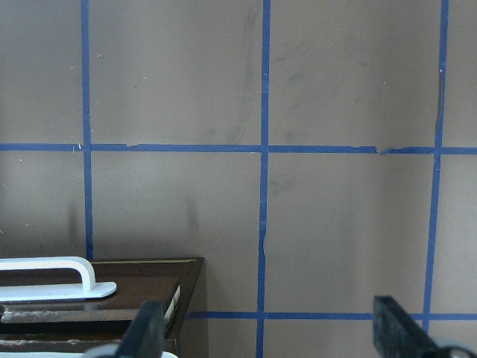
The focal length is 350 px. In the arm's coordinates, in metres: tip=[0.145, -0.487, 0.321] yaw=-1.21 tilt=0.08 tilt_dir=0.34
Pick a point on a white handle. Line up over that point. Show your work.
White handle: at (82, 265)
Going straight down, the gripper lands at: (250, 215)
Gap right in the picture ≈ -0.180 m
Gap up in the picture ≈ -0.033 m
Picture right, in the arm's axes = (cos(yaw), sin(yaw)) = (cos(-1.21), sin(-1.21)) = (0.353, -0.936)
Picture up, in the arm's axes = (-sin(yaw), cos(yaw)) = (0.936, 0.353)
Move = gap right · picture right + gap up · picture up = -0.180 · (0.353, -0.936) + (-0.033) · (0.936, 0.353) = (-0.094, 0.157) m
Goal = tip + move = (0.145, -0.487) + (-0.094, 0.157) = (0.051, -0.330) m
Length of the move = √((-0.094)² + 0.157²) = 0.183 m
Lined up to begin with (within 0.02 m)? 0.183 ≥ 0.02, so no
